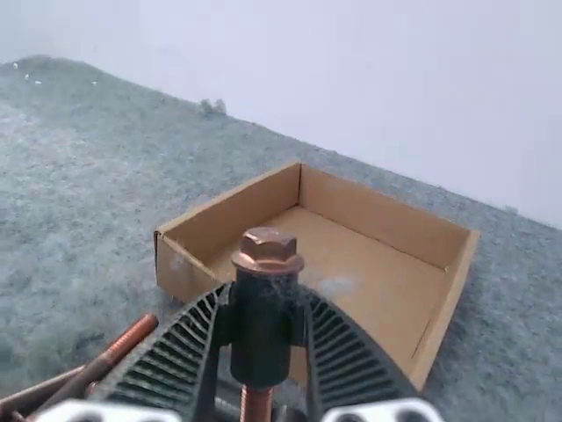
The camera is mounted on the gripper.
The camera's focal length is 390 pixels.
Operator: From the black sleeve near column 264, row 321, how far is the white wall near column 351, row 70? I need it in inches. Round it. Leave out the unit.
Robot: 14
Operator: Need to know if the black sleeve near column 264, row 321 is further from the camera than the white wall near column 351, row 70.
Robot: no
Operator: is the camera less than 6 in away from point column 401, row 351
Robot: no
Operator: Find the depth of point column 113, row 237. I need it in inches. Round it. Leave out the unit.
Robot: 11
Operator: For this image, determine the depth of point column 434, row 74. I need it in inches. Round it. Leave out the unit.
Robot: 15
